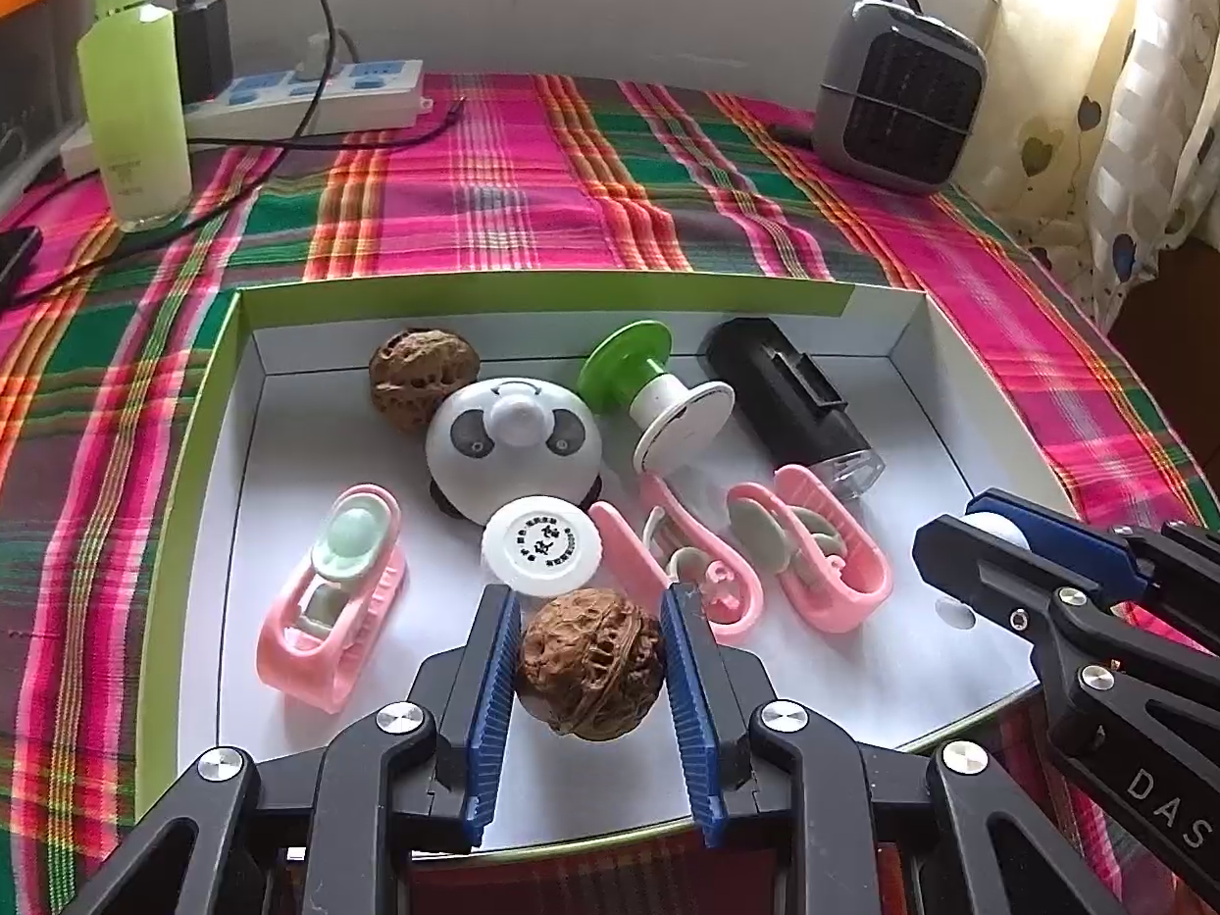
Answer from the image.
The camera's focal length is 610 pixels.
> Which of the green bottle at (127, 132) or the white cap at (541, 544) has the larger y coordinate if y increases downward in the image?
the white cap
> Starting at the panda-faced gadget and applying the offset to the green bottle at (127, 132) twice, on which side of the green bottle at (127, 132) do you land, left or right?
left
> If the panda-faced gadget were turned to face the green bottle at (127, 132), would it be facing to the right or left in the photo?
left
